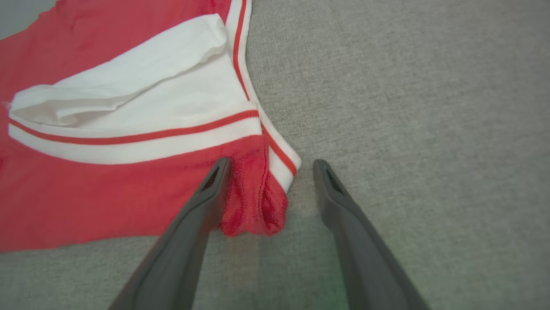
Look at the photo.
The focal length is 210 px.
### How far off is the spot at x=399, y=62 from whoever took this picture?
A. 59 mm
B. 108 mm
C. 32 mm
B

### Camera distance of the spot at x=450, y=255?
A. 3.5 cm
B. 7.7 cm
B

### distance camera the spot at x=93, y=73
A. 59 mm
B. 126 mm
B

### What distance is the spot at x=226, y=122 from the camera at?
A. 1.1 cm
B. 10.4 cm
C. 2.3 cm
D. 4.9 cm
B

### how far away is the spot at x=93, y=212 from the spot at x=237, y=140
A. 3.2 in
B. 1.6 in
A

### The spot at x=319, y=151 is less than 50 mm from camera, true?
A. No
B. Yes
A

